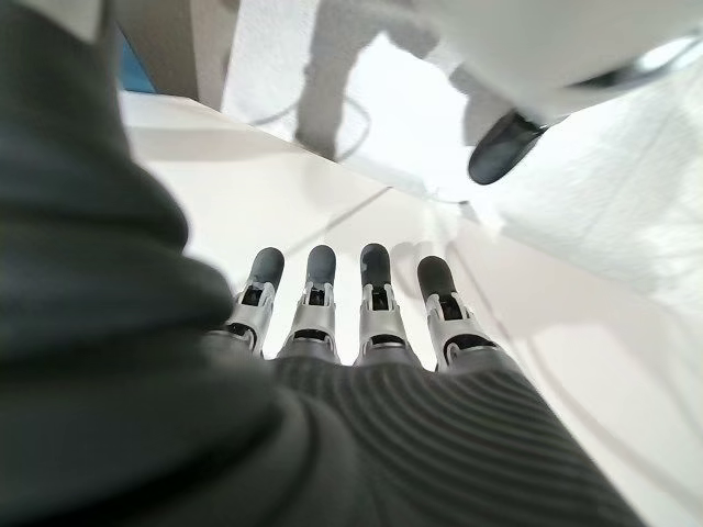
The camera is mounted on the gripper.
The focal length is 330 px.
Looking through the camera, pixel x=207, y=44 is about 568 millimeters away.
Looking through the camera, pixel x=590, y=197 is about 466 millimeters away.
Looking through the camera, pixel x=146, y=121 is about 396 millimeters away.
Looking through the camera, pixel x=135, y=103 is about 445 millimeters away.
